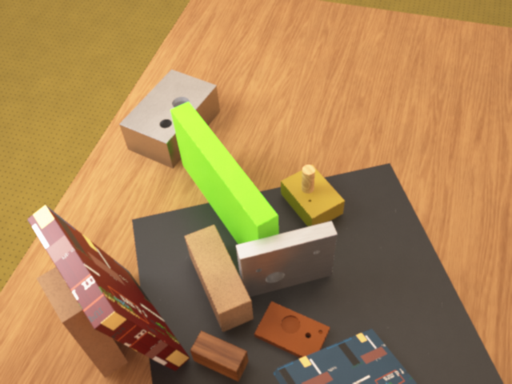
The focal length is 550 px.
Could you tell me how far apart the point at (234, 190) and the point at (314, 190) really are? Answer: 6.2 in
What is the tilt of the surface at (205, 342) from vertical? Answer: 90 degrees
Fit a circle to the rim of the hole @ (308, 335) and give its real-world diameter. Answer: 0.3 in
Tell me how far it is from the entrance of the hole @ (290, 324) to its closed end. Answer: 0.2 in
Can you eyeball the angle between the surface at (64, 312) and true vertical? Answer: 90 degrees
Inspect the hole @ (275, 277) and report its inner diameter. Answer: 1.0 in
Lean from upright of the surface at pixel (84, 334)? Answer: 0 degrees
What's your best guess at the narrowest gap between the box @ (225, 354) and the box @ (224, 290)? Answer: 0.8 in
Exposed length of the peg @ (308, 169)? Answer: 1.7 in
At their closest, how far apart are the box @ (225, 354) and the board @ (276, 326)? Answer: 1.3 in
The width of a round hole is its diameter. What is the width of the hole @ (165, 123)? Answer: 0.8 in
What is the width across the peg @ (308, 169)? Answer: 0.7 in
